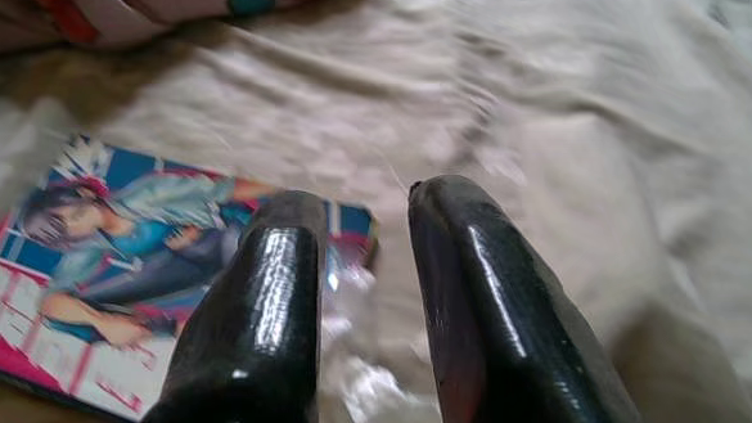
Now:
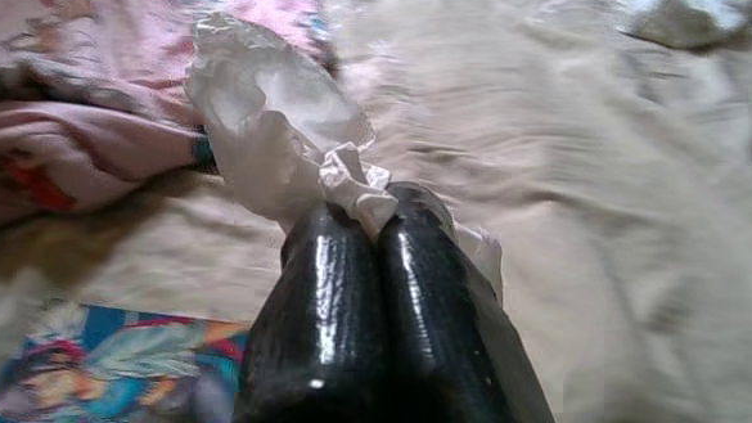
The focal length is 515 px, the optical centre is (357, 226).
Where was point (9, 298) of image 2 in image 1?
[29, 127]
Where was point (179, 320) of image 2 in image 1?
[206, 174]
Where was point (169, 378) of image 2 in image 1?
[195, 227]
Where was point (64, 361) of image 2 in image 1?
[91, 197]
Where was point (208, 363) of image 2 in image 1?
[234, 218]
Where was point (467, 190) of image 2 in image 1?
[508, 89]
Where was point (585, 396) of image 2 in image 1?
[601, 302]
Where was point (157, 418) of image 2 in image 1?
[183, 261]
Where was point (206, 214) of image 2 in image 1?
[236, 71]
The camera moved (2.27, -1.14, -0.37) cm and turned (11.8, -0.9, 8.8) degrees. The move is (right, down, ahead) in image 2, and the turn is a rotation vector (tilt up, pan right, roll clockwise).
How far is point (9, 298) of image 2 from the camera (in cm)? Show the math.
Same point in image 1: (29, 127)
Lens distortion: small
Without the rotation = (29, 127) rotated by (-11.8, 0.9, -8.8) degrees = (40, 284)
Parallax in x = 40 - 9 = 31 px
Pixels from centre = 40 - 357 = -317 px
Depth = (focal length * move right - pixels from centre * move ahead) / parallax = (515 * 2.27 - (-317) * (-0.37)) / 31 = (1169.05 - 117.29) / 31 = 1051.76 / 31 = 33.9 cm
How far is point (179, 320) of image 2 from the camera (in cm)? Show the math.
Same point in image 1: (206, 174)
Lens distortion: small
Without the rotation = (206, 174) rotated by (-11.8, 0.9, -8.8) degrees = (216, 303)
Parallax in x = 216 - 179 = 37 px
Pixels from centre = 216 - 357 = -141 px
Depth = (focal length * move right - pixels from centre * move ahead) / parallax = (515 * 2.27 - (-141) * (-0.37)) / 37 = (1169.05 - 52.17) / 37 = 1116.88 / 37 = 30.2 cm
